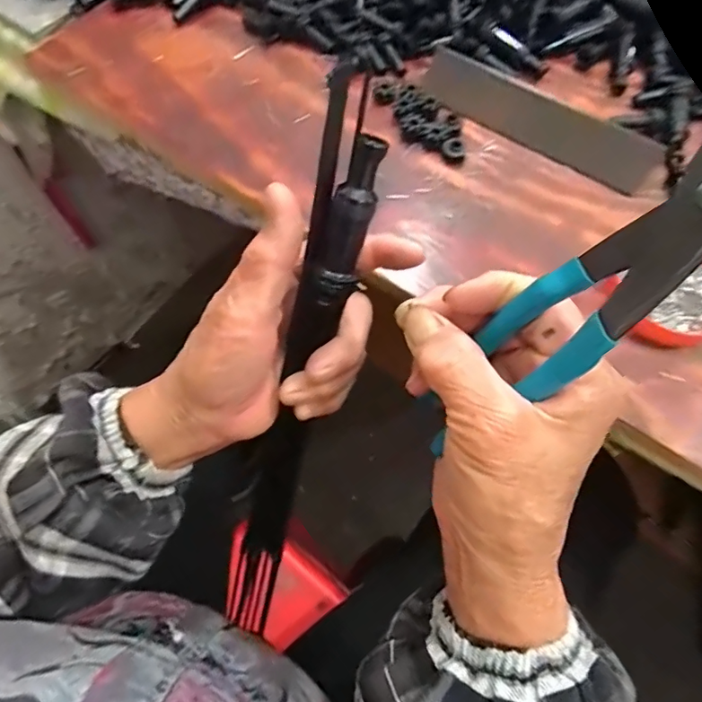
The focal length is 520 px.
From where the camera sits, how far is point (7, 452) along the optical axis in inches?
9.56

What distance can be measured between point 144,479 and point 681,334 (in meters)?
0.33

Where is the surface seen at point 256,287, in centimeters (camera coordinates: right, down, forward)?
(-4.0, -2.7, 21.9)

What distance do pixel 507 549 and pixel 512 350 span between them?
0.08 metres

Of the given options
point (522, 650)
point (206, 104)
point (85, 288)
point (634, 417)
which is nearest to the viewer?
point (522, 650)

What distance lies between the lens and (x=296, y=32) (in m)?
0.45

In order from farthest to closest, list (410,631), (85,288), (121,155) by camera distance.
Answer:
1. (85,288)
2. (121,155)
3. (410,631)

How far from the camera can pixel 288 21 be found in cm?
45.5

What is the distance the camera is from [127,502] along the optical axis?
25.4 cm

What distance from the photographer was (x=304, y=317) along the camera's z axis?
0.25 meters

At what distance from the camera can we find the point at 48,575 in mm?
246

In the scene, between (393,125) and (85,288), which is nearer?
(393,125)

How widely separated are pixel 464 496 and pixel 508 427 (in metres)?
0.03

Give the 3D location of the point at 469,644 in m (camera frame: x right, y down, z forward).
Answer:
(0.049, 0.120, 0.211)

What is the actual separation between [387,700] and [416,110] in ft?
1.28

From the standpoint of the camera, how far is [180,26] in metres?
0.47

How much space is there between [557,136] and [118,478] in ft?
1.31

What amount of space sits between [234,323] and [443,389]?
93mm

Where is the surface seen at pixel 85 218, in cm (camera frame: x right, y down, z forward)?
(-46.0, -23.0, 89.5)

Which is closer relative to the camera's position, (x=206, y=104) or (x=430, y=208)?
(x=430, y=208)

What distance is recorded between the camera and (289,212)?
0.690 ft

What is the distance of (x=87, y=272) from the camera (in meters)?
0.98

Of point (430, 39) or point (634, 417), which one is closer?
point (634, 417)
